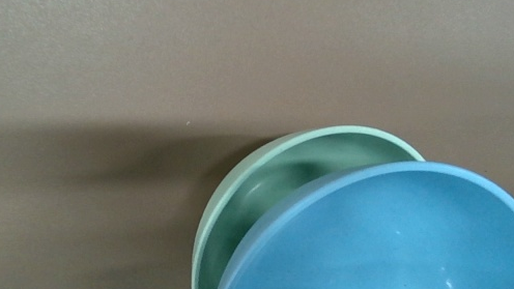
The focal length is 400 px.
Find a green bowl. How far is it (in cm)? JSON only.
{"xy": [294, 160], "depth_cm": 20.0}
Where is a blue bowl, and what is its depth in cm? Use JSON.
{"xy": [403, 273], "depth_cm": 17.1}
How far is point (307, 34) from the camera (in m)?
0.212
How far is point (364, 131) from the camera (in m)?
0.188
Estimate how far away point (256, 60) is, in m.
0.207
